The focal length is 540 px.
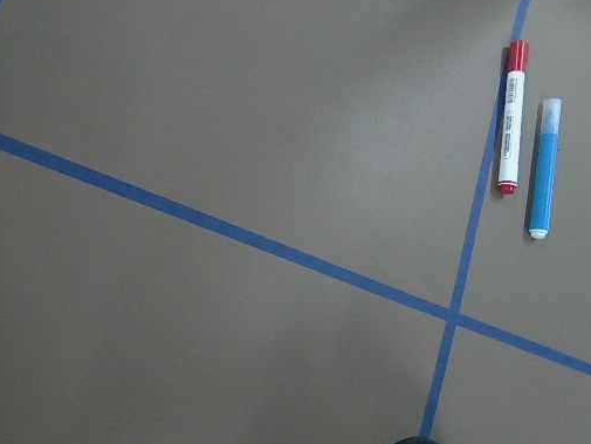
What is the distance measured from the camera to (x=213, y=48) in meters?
0.41

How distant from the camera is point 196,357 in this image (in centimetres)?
37.4

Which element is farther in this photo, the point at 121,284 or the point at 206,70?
the point at 206,70

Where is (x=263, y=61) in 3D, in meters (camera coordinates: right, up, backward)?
(-0.025, 0.125, -0.424)

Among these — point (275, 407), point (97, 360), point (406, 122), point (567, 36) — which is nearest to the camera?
point (97, 360)

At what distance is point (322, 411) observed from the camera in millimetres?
400

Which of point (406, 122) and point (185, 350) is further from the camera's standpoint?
point (406, 122)

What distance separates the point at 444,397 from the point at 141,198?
28.3cm

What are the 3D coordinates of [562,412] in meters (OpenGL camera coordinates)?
(0.234, -0.168, -0.474)

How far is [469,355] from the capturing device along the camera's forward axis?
0.45 m

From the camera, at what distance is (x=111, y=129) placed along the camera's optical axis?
0.38m

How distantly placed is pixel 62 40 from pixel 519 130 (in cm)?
37.8

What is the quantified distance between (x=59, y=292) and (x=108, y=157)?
96mm

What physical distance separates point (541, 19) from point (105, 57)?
0.41 metres

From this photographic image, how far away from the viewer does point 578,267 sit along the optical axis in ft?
1.65

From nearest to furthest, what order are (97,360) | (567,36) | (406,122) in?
(97,360) < (406,122) < (567,36)

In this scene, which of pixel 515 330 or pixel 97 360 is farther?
pixel 515 330

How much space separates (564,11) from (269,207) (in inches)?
14.80

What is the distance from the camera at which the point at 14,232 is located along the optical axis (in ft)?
1.14

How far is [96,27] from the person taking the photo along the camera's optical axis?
0.38 m

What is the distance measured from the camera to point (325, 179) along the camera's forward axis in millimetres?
428

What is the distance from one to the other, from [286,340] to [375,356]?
7.4 cm

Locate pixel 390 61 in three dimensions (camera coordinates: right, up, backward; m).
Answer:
(0.081, 0.137, -0.465)
